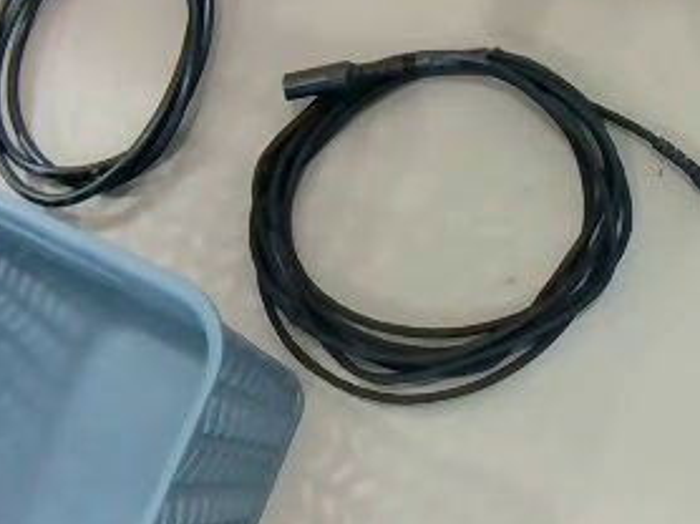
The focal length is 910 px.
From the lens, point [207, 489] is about 314 millimeters away.
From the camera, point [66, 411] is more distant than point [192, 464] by 135 millimeters.
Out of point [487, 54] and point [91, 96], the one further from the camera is point [91, 96].
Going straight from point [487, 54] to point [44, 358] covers 258 millimeters.
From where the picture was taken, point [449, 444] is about 383 millimeters away.
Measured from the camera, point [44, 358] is 434 millimeters away.
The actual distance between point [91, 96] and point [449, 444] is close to 258 millimeters.
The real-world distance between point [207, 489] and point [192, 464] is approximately 28 millimeters.
